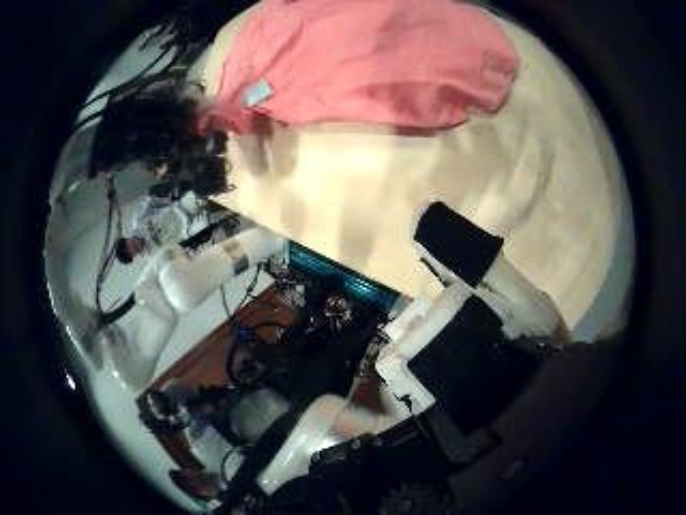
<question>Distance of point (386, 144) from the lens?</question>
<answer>around 18.7 cm</answer>
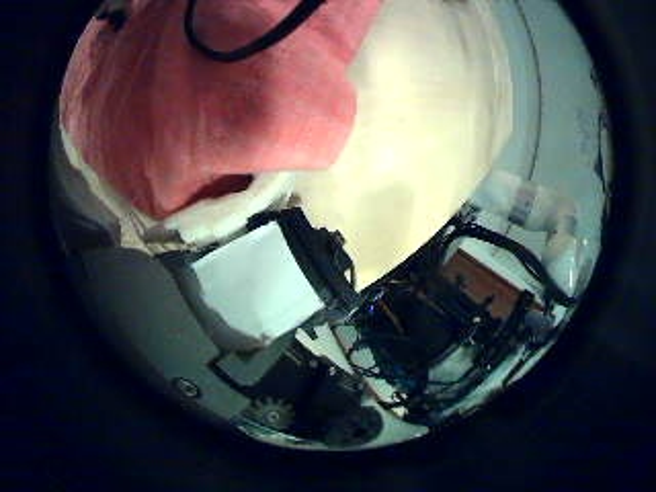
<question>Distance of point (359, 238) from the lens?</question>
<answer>around 10.1 cm</answer>
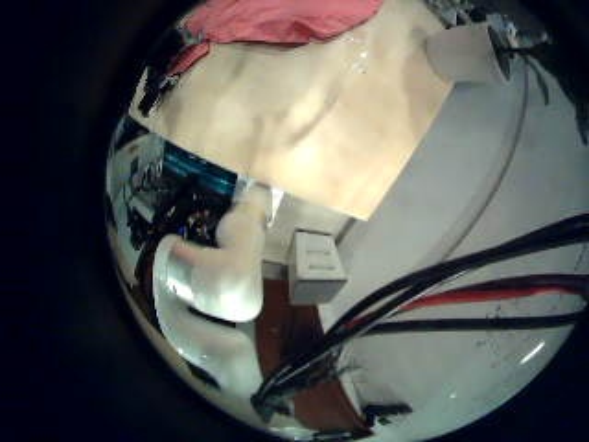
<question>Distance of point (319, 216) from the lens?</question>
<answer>around 125.7 cm</answer>
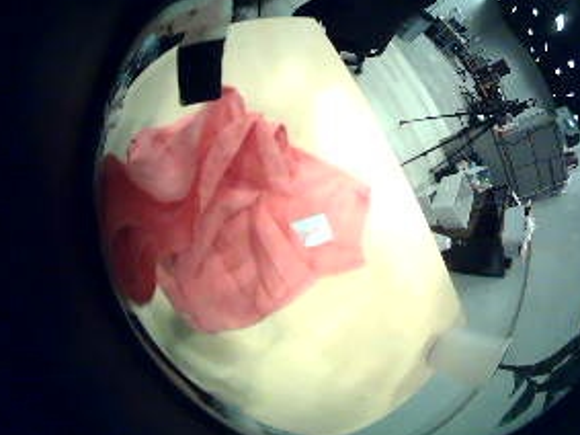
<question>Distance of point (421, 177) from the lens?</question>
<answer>around 106.1 cm</answer>
